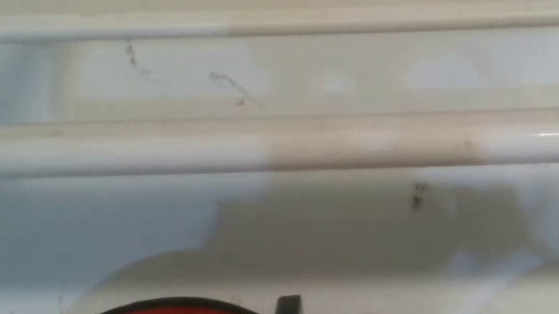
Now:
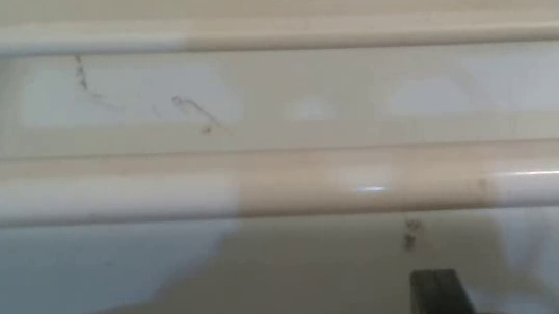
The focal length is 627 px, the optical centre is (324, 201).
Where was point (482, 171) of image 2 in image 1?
[468, 131]
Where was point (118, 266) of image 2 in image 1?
[165, 220]
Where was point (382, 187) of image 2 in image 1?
[385, 145]
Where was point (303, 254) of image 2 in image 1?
[324, 211]
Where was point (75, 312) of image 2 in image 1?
[129, 258]
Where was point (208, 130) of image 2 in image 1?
[241, 103]
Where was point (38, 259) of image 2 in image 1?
[97, 213]
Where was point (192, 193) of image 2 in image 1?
[232, 148]
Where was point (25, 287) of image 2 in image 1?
[86, 236]
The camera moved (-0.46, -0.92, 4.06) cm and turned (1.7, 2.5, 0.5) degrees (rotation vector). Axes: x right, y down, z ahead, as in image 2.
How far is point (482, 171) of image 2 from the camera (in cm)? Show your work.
Match in image 1: (468, 131)
Lens distortion: small
With the camera's turn undone = (468, 131) rotated by (-1.7, -2.5, -0.5) degrees = (439, 149)
Parallax in x = 439 − 482 = -43 px
Pixels from centre = 439 − 324 = 115 px
Depth = (focal length × move right − pixels from centre × move ahead) ÷ parallax = (627 × (-0.46) − 115 × 4.06) ÷ (-43) = (-288.42 − 466.9) ÷ (-43) = -755.32 ÷ (-43) = 17.6 cm
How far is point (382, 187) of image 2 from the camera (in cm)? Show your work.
Match in image 1: (385, 145)
Lens distortion: small
With the camera's turn undone = (385, 145) rotated by (-1.7, -2.5, -0.5) degrees = (357, 163)
Parallax in x = 357 − 382 = -25 px
Pixels from centre = 357 − 324 = 33 px
Depth = (focal length × move right − pixels from centre × move ahead) ÷ parallax = (627 × (-0.46) − 33 × 4.06) ÷ (-25) = (-288.42 − 133.98) ÷ (-25) = -422.4 ÷ (-25) = 16.9 cm
